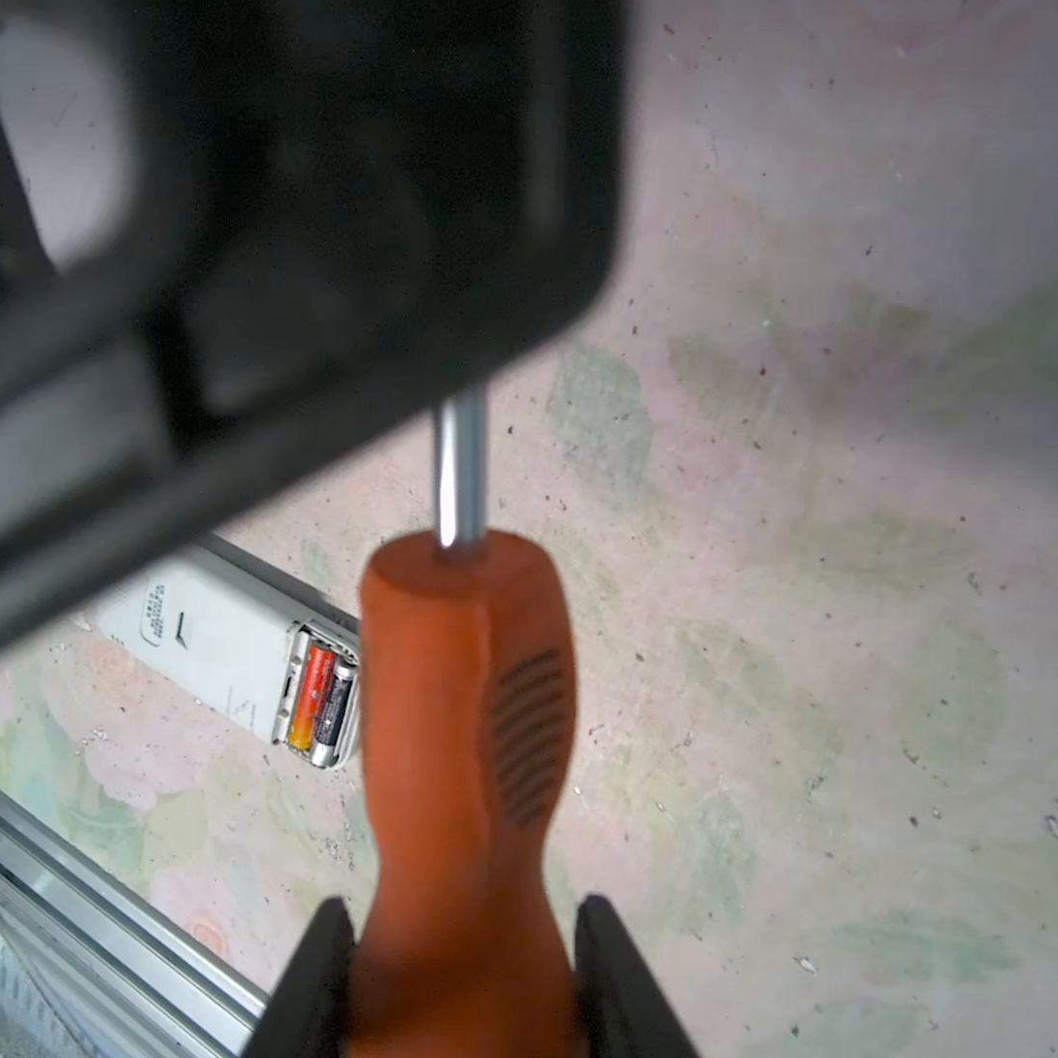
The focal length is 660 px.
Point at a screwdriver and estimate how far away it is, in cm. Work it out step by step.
Pixel: (463, 984)
Opposite edges: (363, 749), (571, 749)
Span in the image = 571 - 363 = 208 px
Physical span ≈ 2.3 cm
Depth = focal length * physical span / span in the image = 660 * 2.3 / 208 = 7.3 cm
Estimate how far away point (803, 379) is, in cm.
18.3
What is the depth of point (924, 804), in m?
0.188
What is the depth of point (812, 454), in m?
0.184
